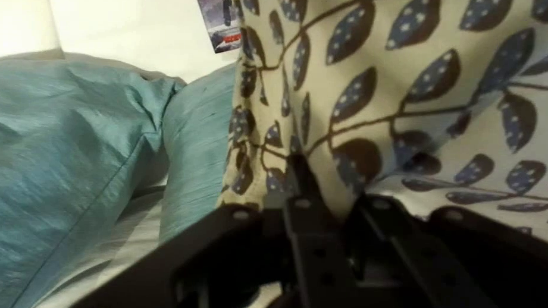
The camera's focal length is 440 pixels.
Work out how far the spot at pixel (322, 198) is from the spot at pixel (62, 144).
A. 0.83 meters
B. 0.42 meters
B.
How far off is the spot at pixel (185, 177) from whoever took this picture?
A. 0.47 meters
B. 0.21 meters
A.
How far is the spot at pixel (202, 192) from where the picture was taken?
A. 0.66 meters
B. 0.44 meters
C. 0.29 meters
B.
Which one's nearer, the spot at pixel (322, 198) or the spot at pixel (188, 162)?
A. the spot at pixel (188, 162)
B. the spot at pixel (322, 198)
B.
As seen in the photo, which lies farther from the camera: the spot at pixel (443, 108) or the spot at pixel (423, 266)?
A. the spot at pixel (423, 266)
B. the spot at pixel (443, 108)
B.
